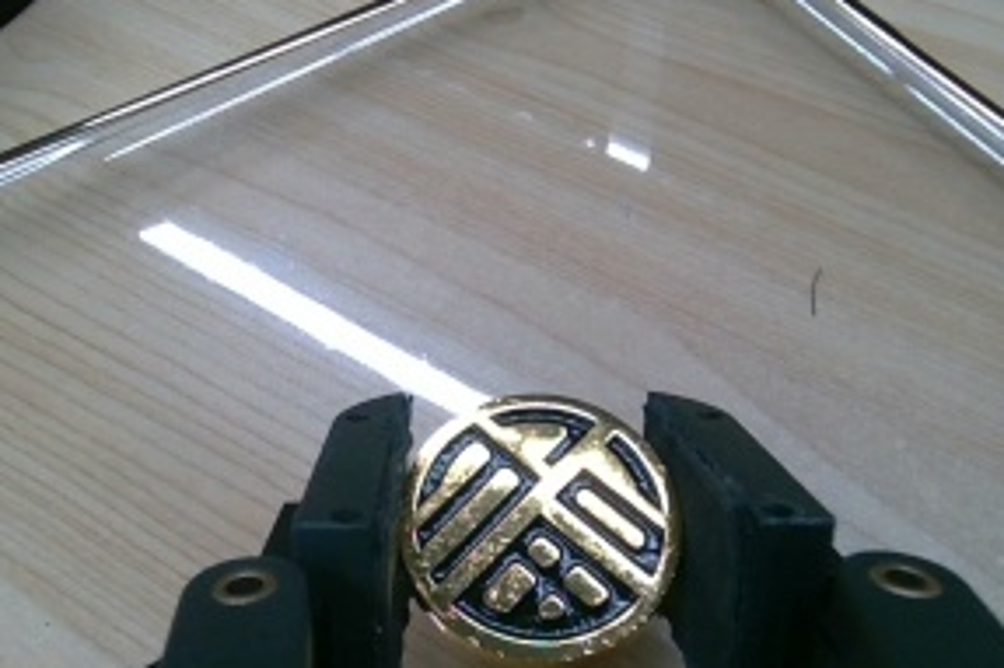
The round gold knob — how wide is it in reality?
A) 15 mm B) 28 mm C) 8 mm D) 53 mm
B

Depth to the round gold knob, please.
A) 168 mm B) 18 mm C) 37 mm D) 79 mm
D

